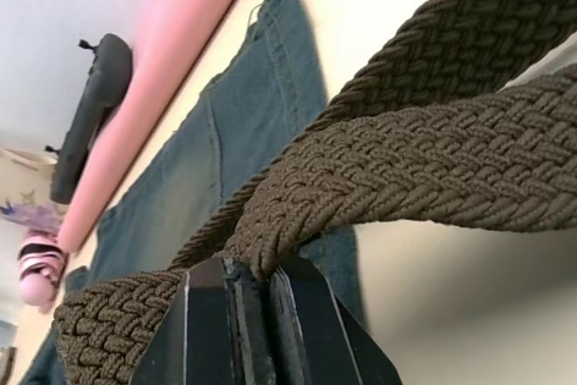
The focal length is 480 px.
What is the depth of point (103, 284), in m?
0.10
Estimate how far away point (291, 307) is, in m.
0.07
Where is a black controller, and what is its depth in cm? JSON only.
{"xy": [92, 80], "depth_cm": 48.7}
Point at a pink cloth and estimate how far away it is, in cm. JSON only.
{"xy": [164, 61], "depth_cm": 44.7}
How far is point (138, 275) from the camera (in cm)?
10.0
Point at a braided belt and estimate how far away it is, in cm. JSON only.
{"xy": [471, 159], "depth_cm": 7.4}
